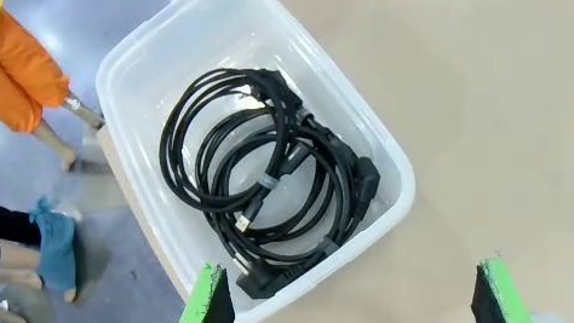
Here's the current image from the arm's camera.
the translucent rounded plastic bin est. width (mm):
214
